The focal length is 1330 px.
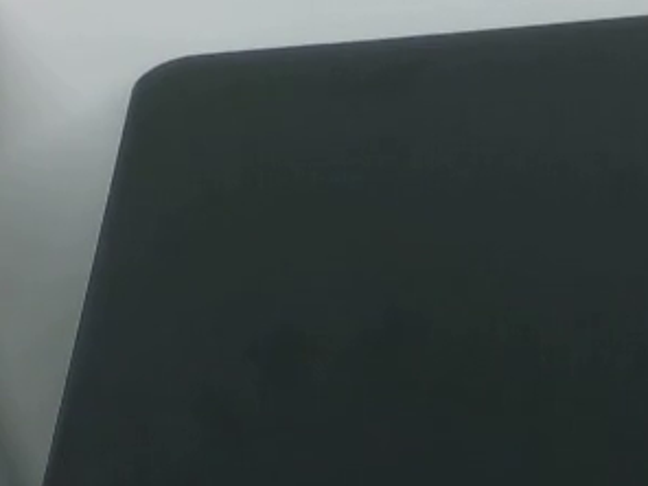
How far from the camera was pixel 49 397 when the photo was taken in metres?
0.762

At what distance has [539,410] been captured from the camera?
0.430 metres

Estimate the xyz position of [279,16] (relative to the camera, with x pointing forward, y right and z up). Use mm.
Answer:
(636, -21, 107)

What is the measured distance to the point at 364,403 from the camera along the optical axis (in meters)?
0.435

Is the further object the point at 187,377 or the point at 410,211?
the point at 410,211

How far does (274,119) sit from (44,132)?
0.141 m

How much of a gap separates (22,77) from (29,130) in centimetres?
2.9

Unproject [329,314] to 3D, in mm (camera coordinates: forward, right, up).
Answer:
(474, 2, -25)

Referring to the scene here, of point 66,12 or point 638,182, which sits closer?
point 638,182

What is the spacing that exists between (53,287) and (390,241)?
0.895 ft

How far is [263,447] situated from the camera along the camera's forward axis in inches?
16.59

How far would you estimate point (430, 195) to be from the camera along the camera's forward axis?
53.3 centimetres

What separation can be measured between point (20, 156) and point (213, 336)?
0.805ft

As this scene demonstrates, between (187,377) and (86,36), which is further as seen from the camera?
(86,36)

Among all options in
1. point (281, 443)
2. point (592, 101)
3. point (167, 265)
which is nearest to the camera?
point (281, 443)

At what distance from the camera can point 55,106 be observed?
0.658m

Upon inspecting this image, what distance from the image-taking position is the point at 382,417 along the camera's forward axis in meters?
0.430

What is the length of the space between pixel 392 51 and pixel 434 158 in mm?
98

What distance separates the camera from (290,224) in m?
0.522

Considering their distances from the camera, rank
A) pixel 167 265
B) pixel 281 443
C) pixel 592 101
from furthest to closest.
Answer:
pixel 592 101
pixel 167 265
pixel 281 443

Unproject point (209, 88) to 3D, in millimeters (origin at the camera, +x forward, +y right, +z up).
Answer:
(614, -53, 71)

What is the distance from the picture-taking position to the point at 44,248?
704 millimetres

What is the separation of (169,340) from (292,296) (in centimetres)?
4.8
